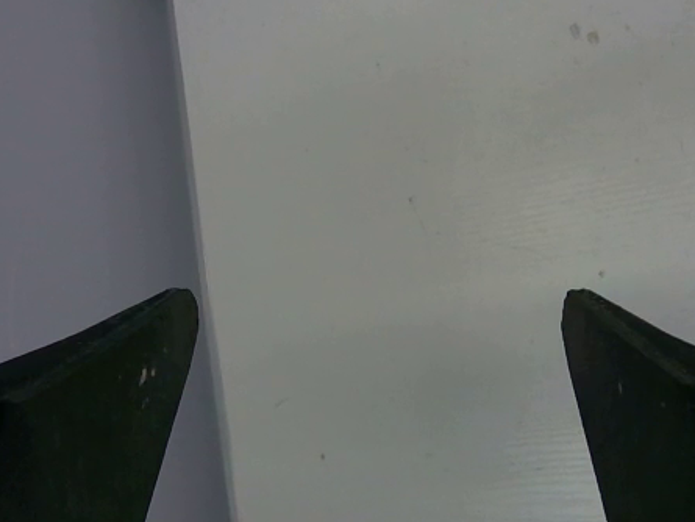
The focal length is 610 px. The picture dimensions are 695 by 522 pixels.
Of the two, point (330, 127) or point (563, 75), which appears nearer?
point (563, 75)

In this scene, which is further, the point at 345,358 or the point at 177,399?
the point at 345,358

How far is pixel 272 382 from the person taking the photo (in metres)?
0.446

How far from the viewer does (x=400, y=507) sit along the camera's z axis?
393 mm

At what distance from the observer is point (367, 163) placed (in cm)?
40.0

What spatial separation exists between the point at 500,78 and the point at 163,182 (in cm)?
28.6

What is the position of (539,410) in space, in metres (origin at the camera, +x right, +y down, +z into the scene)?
(0.110, 0.085, 0.344)

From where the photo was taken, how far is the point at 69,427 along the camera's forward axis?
9.9 centimetres

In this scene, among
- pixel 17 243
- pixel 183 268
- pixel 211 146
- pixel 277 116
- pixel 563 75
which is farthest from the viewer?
pixel 183 268

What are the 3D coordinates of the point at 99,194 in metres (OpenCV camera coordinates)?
(-0.179, -0.049, 0.456)

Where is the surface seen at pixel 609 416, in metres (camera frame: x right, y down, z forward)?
(0.051, 0.030, 0.115)

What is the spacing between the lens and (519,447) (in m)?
0.351

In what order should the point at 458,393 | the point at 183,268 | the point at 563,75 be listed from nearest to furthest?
the point at 563,75 < the point at 458,393 < the point at 183,268

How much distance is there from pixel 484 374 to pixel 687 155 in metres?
0.166

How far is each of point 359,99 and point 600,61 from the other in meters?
0.154

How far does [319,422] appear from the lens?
425mm

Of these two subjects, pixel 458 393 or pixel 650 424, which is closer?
pixel 650 424

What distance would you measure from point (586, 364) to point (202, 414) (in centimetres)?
40.5

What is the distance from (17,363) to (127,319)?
24mm

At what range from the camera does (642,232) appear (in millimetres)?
313

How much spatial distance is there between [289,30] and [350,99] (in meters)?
0.075

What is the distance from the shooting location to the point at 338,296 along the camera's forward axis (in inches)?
16.32

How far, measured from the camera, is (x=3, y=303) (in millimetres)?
390
